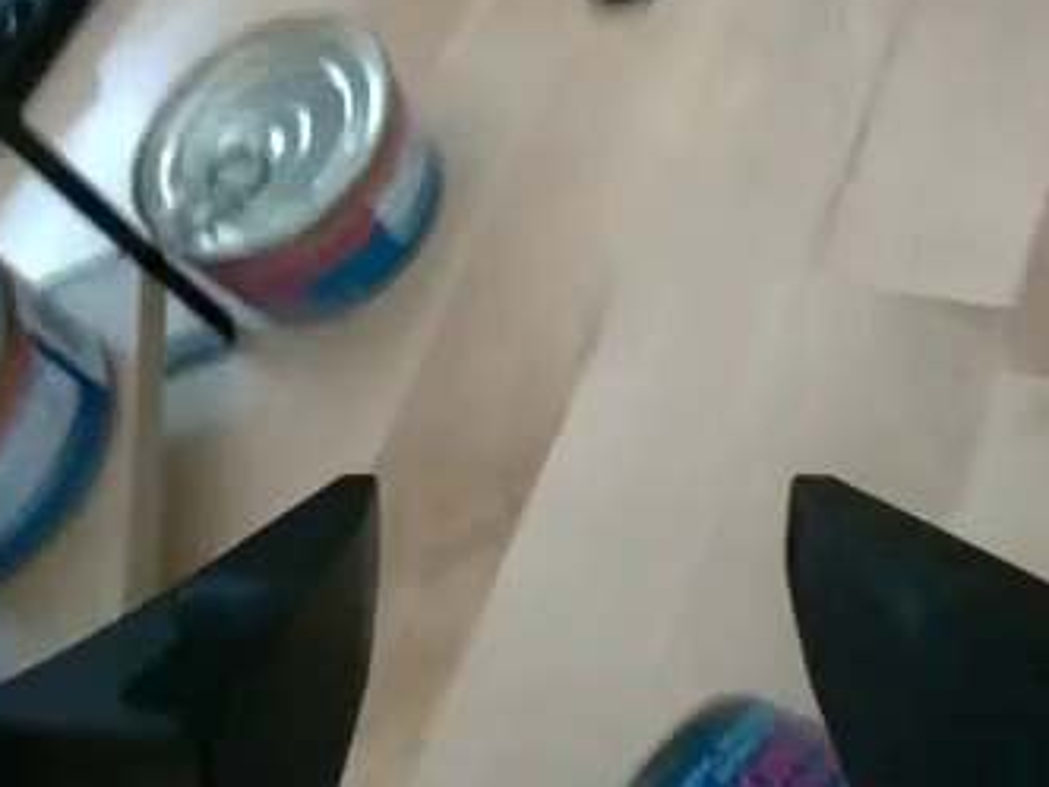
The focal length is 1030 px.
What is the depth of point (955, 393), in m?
0.227
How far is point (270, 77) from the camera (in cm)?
30.4
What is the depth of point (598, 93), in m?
0.310
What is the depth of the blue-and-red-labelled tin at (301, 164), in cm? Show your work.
Physical size: about 7.6 cm
Opposite edges: (198, 267), (393, 73)
Apparent size = sqrt((393 - 198)^2 + (267 - 73)^2) = 275 px
Distance from the camera = focal length * physical size / apparent size = 1030 * 7.6 / 275 = 28.5 cm
